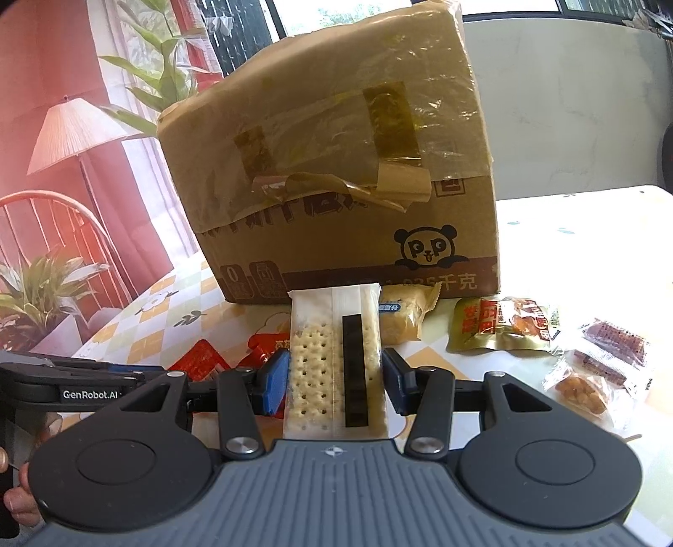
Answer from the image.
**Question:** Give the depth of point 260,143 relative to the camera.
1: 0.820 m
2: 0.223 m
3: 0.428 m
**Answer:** 2: 0.223 m

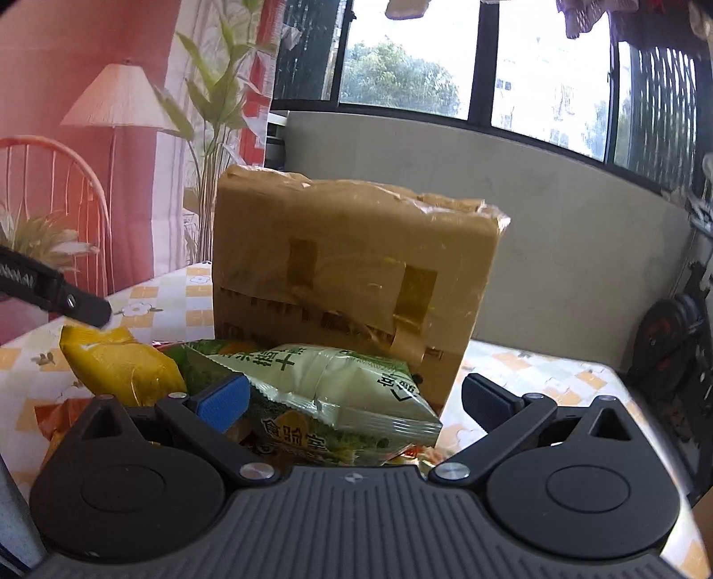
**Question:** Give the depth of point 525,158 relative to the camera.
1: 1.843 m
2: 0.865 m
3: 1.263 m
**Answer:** 3: 1.263 m

